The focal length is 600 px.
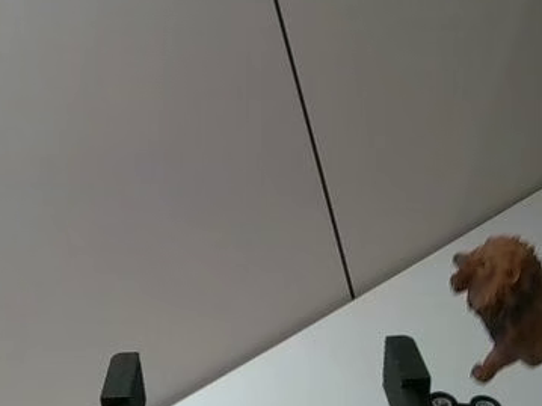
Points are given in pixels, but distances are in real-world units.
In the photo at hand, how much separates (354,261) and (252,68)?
222 millimetres

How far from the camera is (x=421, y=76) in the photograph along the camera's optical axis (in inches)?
23.67

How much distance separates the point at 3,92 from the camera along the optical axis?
417 millimetres

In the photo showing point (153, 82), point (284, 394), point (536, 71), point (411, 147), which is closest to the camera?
point (153, 82)

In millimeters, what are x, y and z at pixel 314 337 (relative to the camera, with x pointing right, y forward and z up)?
(40, 567, -124)

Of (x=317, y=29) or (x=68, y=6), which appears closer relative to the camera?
(x=68, y=6)

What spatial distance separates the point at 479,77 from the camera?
25.15 inches

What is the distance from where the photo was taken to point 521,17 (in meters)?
0.651

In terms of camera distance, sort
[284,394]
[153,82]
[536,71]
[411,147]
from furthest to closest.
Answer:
1. [536,71]
2. [411,147]
3. [284,394]
4. [153,82]

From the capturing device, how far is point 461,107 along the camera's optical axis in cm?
63.6

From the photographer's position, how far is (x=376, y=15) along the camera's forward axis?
0.560m

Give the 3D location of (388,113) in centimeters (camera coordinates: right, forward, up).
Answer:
(11.5, 59.1, 8.8)

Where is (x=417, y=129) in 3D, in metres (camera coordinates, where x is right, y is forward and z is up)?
(0.148, 0.613, 0.076)

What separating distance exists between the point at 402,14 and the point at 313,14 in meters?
0.102

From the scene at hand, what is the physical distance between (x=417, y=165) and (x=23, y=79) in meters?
0.392

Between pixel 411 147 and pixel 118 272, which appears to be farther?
pixel 411 147

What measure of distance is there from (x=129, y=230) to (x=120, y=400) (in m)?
0.330

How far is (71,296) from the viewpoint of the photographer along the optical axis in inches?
18.66

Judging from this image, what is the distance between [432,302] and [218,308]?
19.9 centimetres

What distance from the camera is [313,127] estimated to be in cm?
55.2

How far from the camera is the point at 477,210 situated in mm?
677

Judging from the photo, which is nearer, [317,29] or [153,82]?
[153,82]
